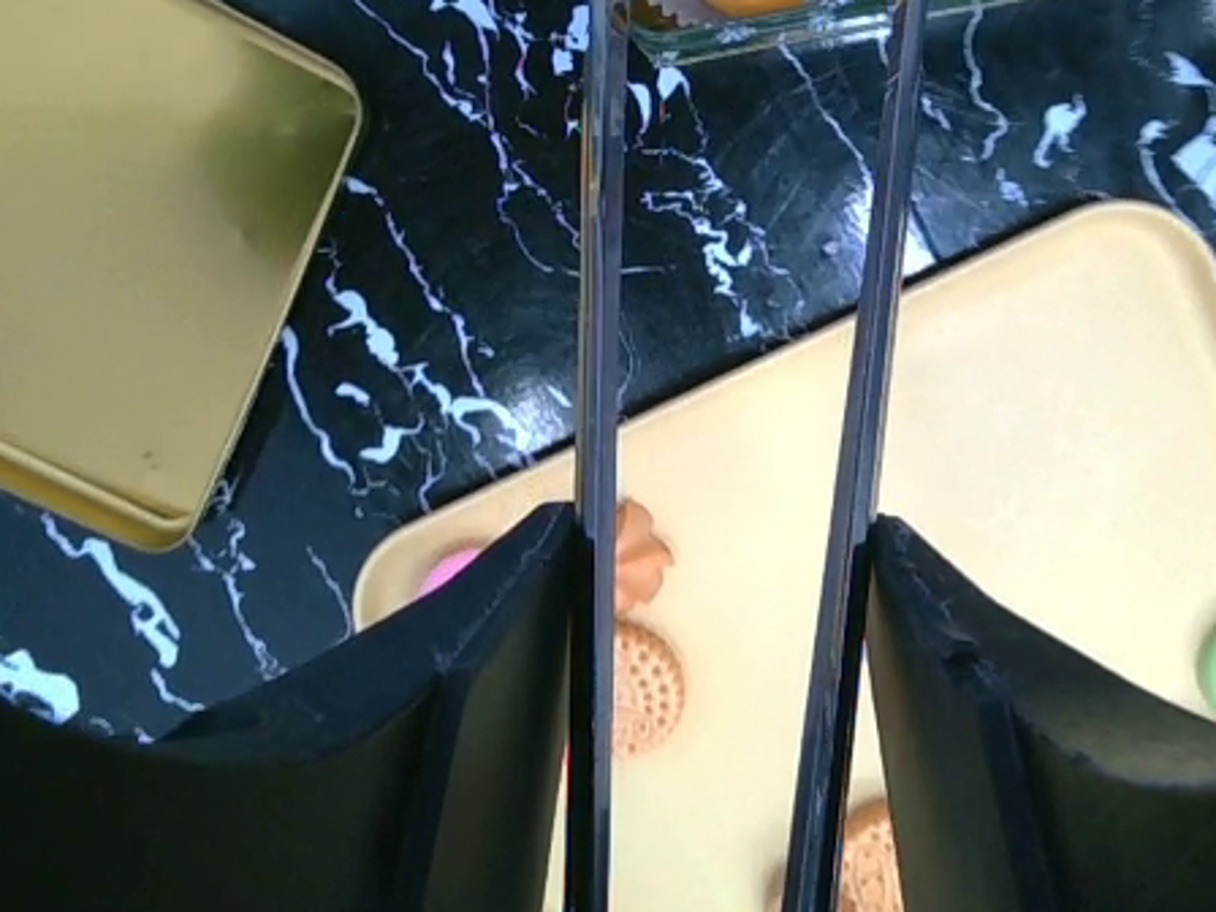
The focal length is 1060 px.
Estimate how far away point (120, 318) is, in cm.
34.8
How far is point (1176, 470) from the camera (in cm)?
35.6
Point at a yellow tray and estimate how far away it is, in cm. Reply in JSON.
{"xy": [104, 156], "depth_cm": 33.8}
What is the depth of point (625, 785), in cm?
37.9
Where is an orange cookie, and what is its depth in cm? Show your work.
Pixel: (647, 669)
Opposite edges: (647, 751), (650, 631)
Span in pixels = sqrt((650 - 647)**2 + (751 - 631)**2) = 120 px
Real span ~ 4.2 cm
Depth = focal length * real span / span in pixels = 1060 * 4.2 / 120 = 37.1 cm
